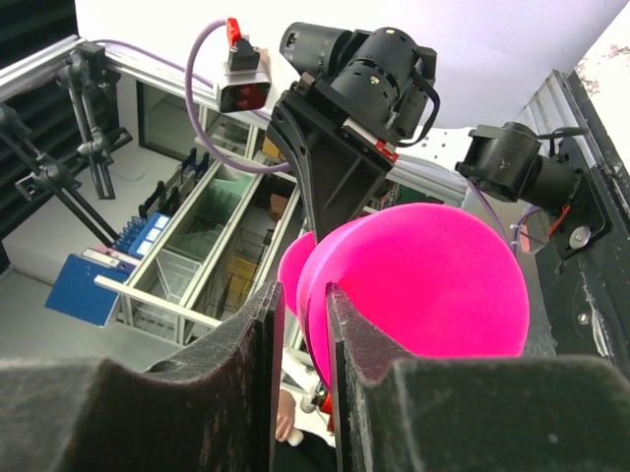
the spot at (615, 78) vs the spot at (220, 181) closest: the spot at (615, 78)
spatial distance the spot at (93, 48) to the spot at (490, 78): 79.0 cm
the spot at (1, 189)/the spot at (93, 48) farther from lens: the spot at (1, 189)
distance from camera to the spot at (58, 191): 65.4 cm
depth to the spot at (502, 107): 74.5 cm
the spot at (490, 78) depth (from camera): 70.9 cm
